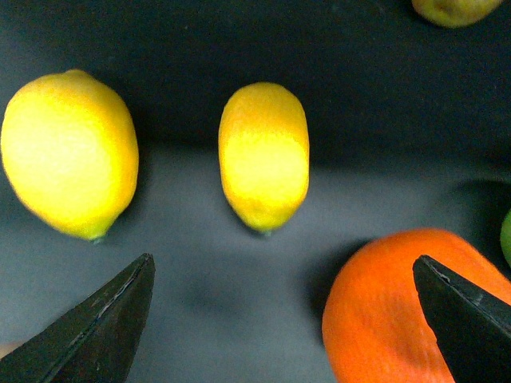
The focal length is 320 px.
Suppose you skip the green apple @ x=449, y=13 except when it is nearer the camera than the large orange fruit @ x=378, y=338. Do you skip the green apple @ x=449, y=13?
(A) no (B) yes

B

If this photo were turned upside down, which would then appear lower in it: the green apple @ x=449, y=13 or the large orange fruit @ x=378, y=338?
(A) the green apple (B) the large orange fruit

A

